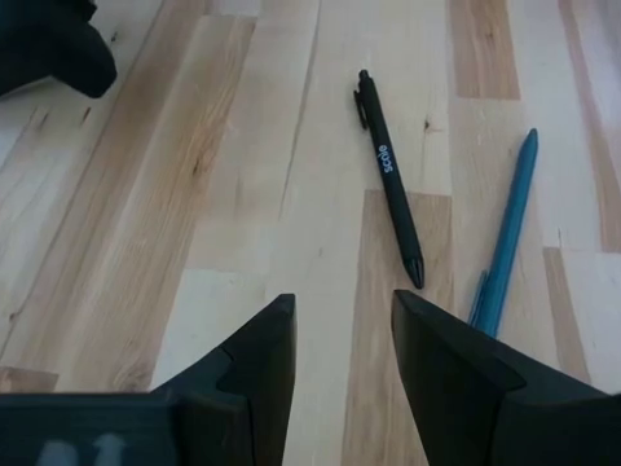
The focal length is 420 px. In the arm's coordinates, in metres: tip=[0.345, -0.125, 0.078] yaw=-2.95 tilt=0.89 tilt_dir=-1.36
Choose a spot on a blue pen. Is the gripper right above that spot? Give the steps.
Blue pen: at (493, 286)
Spot straight below the gripper: (331, 383)
Error right in the picture: about 0.077 m
Error up in the picture: about 0.040 m
Picture right, in the arm's axes = (cos(yaw), sin(yaw)) = (cos(-2.95), sin(-2.95)) = (-0.982, -0.190)
Picture up, in the arm's axes = (-sin(yaw), cos(yaw)) = (0.190, -0.982)
Move = error right * picture right + error up * picture up = 0.077 * (-0.982, -0.190) + 0.040 * (0.190, -0.982) = (-0.068, -0.054) m
New position = tip + move = (0.345, -0.125) + (-0.068, -0.054) = (0.277, -0.179) m
Distance to move = sqrt((-0.068)^2 + (-0.054)^2) = 0.087 m
Lined up (within 0.02 m)? 0.087 >= 0.02, so no
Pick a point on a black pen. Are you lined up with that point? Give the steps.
Black pen: at (366, 96)
Spot straight below the gripper: (331, 383)
Error right in the picture: about 0.027 m
Error up in the picture: about 0.165 m
Picture right, in the arm's axes = (cos(yaw), sin(yaw)) = (cos(-2.95), sin(-2.95)) = (-0.982, -0.190)
Picture up, in the arm's axes = (-sin(yaw), cos(yaw)) = (0.190, -0.982)
Move = error right * picture right + error up * picture up = 0.027 * (-0.982, -0.190) + 0.165 * (0.190, -0.982) = (0.005, -0.167) m
New position = tip + move = (0.345, -0.125) + (0.005, -0.167) = (0.350, -0.292) m
Distance to move = sqrt(0.005^2 + (-0.167)^2) = 0.167 m
Lined up (within 0.02 m)? 0.167 >= 0.02, so no
